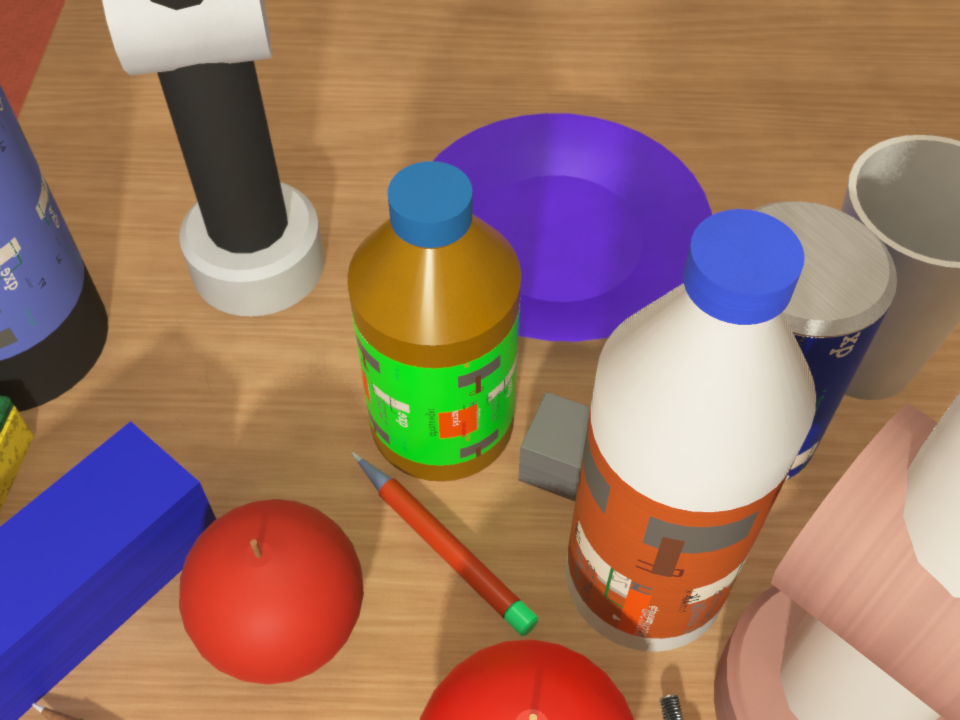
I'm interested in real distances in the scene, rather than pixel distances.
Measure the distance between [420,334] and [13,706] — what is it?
21.5cm

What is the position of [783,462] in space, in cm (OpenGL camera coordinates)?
(9.2, -3.1, -32.0)

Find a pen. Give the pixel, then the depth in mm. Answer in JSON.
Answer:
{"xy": [451, 550], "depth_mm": 450}

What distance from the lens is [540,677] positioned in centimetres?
35.7

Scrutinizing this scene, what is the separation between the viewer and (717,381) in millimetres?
300

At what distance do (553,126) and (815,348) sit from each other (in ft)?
0.829

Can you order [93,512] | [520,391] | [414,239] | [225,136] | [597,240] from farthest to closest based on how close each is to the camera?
[597,240]
[520,391]
[225,136]
[93,512]
[414,239]

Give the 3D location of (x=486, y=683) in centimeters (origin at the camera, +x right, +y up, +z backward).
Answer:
(0.2, -10.9, -35.8)

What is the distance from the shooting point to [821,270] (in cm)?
39.3

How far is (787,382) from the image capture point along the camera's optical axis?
308 mm

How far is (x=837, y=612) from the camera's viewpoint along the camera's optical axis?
30.2 centimetres

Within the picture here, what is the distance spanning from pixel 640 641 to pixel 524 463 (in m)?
0.090

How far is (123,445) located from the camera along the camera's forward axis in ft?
1.433

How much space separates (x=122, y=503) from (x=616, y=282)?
262mm

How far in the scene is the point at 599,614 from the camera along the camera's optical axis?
0.426 m

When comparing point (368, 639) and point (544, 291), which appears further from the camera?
point (544, 291)

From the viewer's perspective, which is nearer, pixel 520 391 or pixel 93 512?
pixel 93 512

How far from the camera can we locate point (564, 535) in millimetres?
465
